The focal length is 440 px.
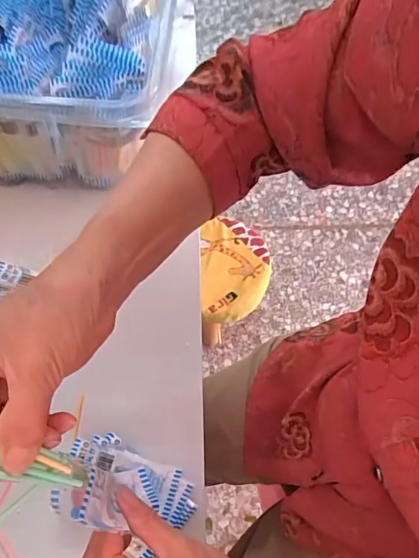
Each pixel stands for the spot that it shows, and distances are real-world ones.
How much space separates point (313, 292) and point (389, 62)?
3.374 feet

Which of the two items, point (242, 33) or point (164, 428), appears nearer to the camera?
point (164, 428)

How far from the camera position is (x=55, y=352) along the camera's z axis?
0.22m

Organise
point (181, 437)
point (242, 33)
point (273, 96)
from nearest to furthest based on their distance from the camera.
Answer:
point (273, 96) → point (181, 437) → point (242, 33)

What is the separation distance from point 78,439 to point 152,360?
0.10m

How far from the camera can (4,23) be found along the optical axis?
1.808ft

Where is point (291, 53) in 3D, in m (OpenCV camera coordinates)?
(0.049, -0.122, 0.325)

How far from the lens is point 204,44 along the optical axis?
5.965 ft

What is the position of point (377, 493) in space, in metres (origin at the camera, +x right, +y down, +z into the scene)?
(0.142, 0.184, 0.333)

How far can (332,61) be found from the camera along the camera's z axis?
299mm

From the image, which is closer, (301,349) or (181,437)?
(181,437)

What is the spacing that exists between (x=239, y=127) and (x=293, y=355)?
0.867 ft

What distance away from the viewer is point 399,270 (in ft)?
0.88

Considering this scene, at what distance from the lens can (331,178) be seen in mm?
348

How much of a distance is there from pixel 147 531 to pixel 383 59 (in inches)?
11.56

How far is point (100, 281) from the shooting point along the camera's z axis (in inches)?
9.68

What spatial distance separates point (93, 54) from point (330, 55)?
239mm

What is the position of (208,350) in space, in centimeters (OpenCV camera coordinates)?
(-0.4, 21.8, 115.1)

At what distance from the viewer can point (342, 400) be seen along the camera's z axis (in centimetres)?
38.8

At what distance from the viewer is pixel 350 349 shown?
0.42m

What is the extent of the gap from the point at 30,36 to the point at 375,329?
0.47 meters

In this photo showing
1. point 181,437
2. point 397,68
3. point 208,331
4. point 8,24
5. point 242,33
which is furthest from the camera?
point 242,33

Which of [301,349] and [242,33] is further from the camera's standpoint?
[242,33]
